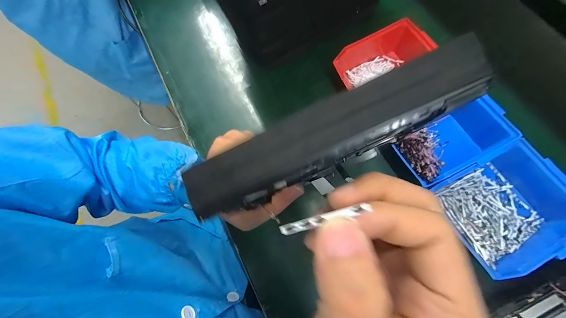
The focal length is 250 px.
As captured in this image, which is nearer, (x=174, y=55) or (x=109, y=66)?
(x=174, y=55)

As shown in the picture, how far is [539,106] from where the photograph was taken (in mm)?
560

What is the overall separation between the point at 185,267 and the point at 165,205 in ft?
0.344

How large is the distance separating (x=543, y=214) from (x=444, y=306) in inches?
14.73

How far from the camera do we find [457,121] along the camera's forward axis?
0.361 meters

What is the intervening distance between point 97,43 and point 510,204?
993 millimetres

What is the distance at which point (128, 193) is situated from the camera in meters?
0.299

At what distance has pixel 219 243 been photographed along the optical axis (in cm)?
47.0

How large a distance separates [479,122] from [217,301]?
44.1 centimetres

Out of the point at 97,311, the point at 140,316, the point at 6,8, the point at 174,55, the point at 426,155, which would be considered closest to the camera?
the point at 97,311

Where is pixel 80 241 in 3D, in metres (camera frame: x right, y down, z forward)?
(-0.198, 0.081, 0.245)

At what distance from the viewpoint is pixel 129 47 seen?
735mm

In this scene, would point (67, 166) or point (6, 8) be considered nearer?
point (67, 166)

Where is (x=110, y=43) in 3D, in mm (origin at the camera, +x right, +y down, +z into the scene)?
(-491, -328, 714)

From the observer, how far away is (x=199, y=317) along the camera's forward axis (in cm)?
31.1

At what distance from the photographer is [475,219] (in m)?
0.333

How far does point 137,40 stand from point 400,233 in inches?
34.06

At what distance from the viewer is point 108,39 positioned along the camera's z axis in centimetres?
70.6

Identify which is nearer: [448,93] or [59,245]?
[448,93]

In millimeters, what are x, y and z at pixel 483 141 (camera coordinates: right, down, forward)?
(275, -24, 345)

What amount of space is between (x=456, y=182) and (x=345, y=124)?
0.328m

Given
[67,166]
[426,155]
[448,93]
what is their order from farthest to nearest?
[426,155] > [67,166] > [448,93]

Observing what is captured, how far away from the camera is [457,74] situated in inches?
4.25
